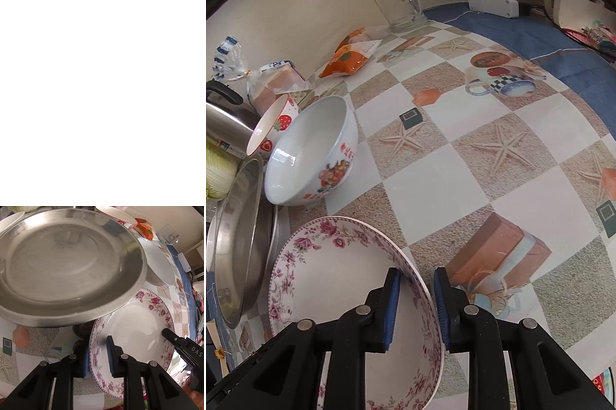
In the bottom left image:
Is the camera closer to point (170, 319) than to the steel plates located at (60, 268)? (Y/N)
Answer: N
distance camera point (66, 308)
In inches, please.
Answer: 3.4 in
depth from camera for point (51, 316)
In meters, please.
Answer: 0.056 m
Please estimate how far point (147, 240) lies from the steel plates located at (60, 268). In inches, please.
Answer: 7.5 in
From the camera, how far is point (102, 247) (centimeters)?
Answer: 13.2 cm
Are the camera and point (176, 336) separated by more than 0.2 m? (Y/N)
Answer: N
